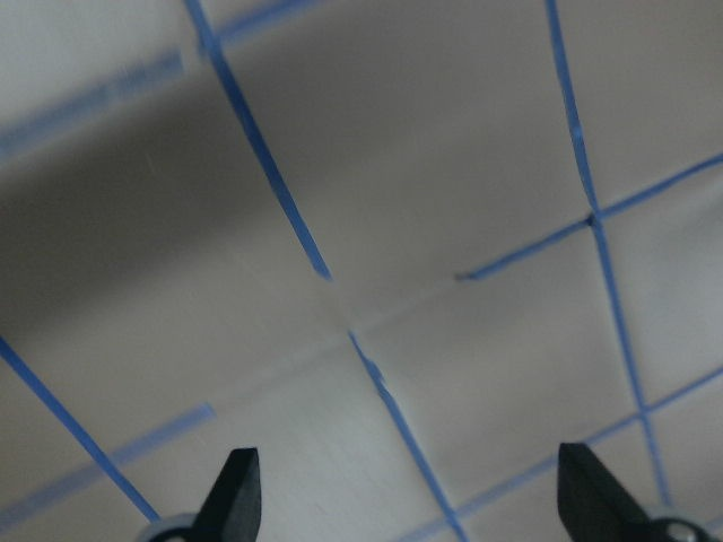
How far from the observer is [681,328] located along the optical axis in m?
0.537

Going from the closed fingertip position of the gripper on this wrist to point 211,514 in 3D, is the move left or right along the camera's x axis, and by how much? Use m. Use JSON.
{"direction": "left", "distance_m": 0.046}

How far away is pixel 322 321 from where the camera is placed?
442 mm

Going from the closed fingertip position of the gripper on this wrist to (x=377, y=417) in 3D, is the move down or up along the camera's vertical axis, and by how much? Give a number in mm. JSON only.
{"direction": "down", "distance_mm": 78}

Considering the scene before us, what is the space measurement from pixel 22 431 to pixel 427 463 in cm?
36.0

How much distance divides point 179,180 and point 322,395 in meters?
0.221

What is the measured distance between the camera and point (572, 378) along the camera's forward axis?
528 millimetres

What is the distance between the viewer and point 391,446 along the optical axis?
508 millimetres

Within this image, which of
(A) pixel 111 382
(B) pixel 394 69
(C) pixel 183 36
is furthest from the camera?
(A) pixel 111 382

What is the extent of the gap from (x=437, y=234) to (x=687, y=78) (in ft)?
0.806

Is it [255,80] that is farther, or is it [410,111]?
[410,111]

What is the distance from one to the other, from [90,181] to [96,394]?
174mm

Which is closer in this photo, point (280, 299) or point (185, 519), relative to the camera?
point (280, 299)

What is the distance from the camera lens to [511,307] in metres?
0.480

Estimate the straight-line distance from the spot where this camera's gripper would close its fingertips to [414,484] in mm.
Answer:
404

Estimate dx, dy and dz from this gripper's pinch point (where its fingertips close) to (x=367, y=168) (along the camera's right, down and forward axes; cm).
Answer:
(-1.0, -13.8, 24.3)

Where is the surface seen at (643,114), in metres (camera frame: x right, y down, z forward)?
(0.234, -0.133, 0.439)

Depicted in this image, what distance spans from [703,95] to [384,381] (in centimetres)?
37.0

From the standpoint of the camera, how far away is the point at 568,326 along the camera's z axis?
19.81 inches

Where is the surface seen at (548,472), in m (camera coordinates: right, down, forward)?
(0.199, 0.216, 0.568)

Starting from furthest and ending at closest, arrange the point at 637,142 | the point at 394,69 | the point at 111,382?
1. the point at 637,142
2. the point at 111,382
3. the point at 394,69

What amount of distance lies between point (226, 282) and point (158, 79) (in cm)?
15.3

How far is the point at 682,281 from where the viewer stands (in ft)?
1.689

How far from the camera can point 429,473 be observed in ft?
1.739

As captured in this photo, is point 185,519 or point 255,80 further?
point 185,519

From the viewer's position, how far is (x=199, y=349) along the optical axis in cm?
42.7

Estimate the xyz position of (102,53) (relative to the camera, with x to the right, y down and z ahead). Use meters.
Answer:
(-0.169, -0.141, 0.336)
